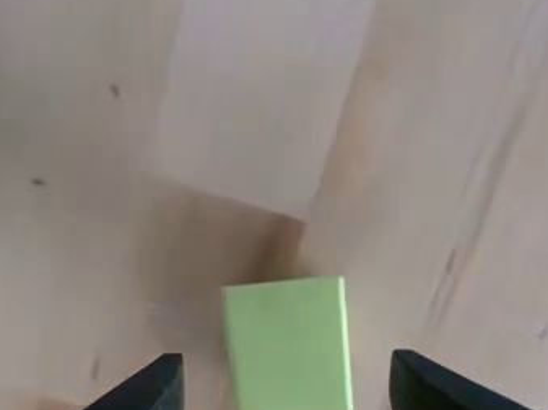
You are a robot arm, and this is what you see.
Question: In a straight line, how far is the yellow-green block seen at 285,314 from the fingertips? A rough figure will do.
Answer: 2 centimeters

